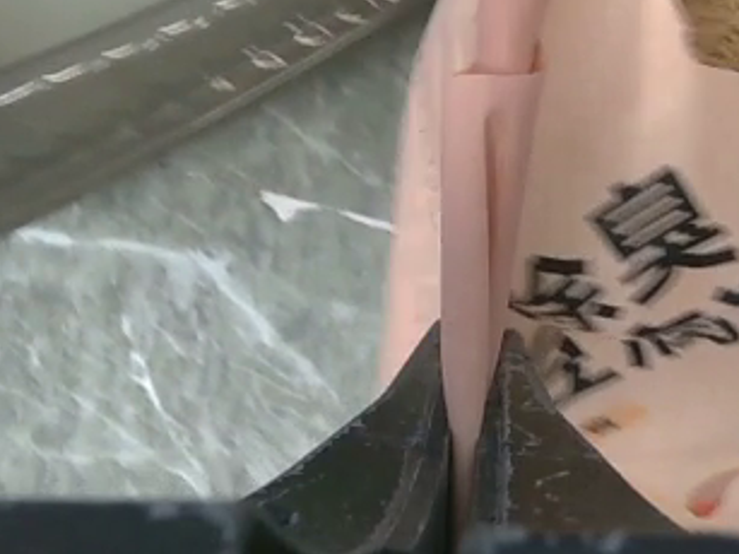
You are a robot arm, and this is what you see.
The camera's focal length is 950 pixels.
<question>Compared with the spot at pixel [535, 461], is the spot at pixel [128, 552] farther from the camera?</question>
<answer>No</answer>
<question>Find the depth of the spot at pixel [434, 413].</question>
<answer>4.2 inches</answer>
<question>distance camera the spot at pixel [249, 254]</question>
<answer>15.6 inches</answer>
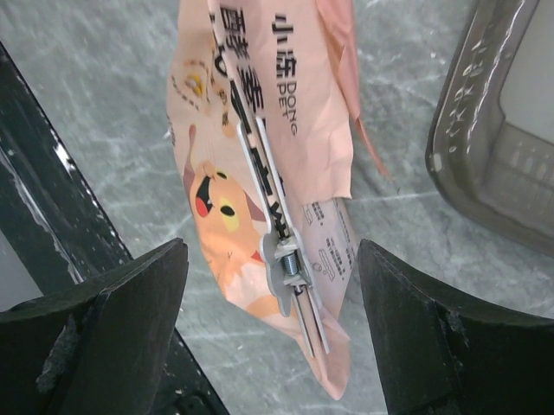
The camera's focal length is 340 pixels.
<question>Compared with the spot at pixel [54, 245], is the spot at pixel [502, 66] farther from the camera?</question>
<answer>No</answer>
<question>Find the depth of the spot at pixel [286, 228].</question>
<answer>7.0 inches</answer>
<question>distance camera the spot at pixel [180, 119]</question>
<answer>9.5 inches</answer>
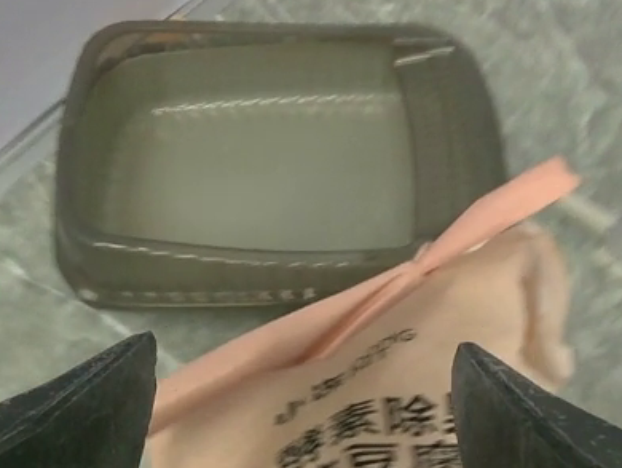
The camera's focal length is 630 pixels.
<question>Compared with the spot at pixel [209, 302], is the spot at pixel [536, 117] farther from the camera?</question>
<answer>Yes</answer>
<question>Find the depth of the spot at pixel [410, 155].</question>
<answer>19.8 inches</answer>
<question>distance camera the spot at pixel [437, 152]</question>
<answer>19.5 inches</answer>
